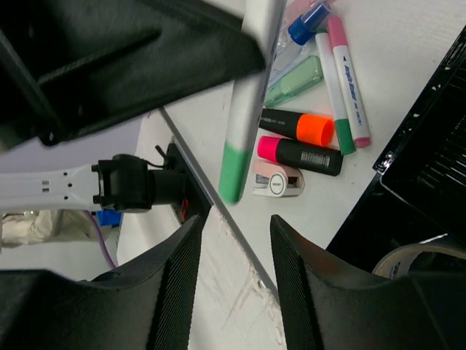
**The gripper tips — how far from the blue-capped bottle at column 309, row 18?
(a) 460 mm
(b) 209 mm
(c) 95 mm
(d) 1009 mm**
b

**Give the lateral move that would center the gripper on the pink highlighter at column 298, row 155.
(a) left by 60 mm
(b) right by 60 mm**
b

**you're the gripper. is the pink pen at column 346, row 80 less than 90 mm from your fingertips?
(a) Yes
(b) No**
b

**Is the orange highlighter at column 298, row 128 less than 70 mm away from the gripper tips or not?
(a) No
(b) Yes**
a

